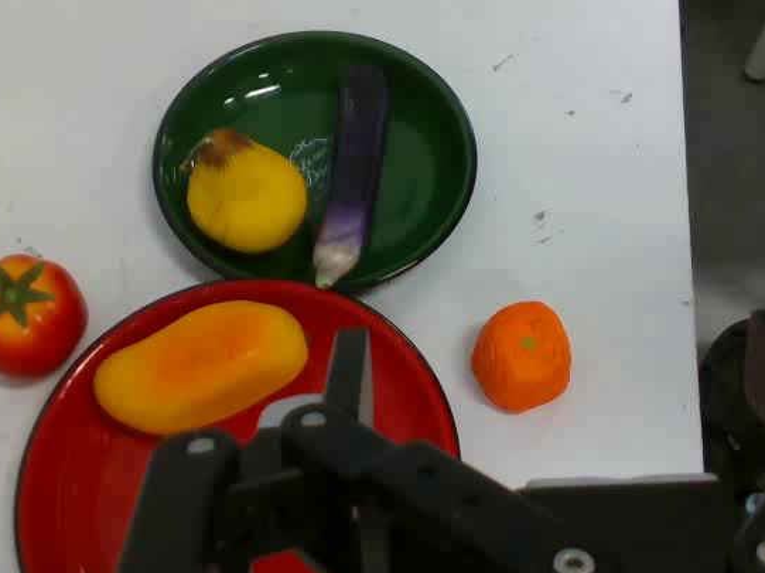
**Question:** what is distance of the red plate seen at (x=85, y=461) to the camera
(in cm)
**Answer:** 48.8 cm

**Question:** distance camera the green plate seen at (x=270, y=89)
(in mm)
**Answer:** 650 mm

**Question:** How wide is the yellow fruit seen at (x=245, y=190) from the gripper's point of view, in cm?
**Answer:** 7.5 cm

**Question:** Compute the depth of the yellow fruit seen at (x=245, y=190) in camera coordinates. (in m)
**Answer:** 0.533 m

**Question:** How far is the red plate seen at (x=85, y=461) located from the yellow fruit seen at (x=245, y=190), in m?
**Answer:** 0.182 m

